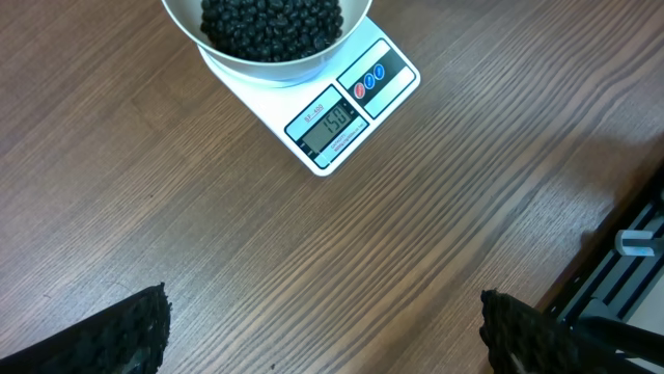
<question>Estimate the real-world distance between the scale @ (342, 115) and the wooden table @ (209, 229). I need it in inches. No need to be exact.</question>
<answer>7</answer>
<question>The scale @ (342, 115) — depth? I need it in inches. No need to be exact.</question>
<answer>13</answer>
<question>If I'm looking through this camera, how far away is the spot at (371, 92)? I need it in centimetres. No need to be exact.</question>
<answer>34</answer>
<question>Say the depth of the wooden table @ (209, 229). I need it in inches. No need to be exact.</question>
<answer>13</answer>
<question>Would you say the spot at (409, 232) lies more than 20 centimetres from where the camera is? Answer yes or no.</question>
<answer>Yes.</answer>
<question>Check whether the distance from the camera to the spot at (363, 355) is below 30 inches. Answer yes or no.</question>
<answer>Yes.</answer>
